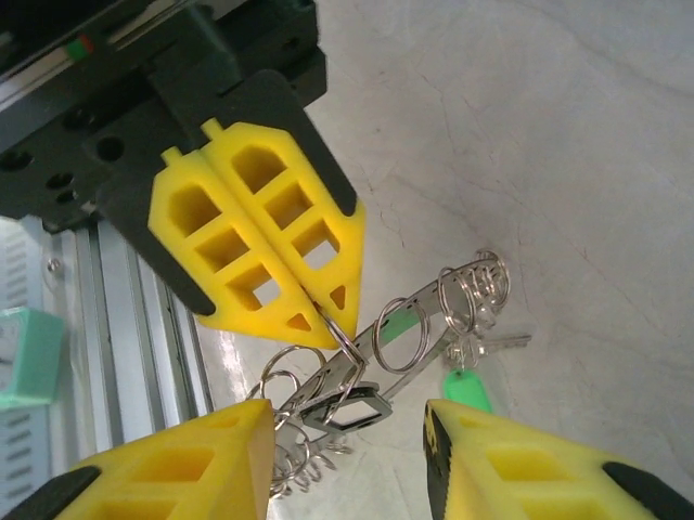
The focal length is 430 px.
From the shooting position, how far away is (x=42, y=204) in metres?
0.110

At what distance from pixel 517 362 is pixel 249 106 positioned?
8.60 inches

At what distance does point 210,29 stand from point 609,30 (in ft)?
1.189

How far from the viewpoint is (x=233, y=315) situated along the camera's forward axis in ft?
0.344

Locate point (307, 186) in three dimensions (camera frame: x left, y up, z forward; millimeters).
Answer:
(8, 18, 103)

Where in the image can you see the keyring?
[434,309]

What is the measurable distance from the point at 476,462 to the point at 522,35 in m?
0.379

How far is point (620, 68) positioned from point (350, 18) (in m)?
0.227

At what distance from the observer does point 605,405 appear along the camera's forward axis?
0.766ft

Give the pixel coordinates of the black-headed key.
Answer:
(349,410)

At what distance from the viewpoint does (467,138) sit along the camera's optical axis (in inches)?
12.46

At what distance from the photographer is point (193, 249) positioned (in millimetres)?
100

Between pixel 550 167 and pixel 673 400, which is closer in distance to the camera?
pixel 673 400

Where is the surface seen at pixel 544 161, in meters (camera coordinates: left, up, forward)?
(-0.143, 0.070, 0.299)

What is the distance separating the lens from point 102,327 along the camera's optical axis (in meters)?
0.305

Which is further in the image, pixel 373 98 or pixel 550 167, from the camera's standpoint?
pixel 373 98

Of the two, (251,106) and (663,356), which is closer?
(251,106)

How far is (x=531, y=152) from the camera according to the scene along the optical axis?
0.303 meters

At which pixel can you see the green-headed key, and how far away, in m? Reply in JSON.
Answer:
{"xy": [466, 387], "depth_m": 0.236}

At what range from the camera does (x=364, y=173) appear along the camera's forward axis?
0.319 meters
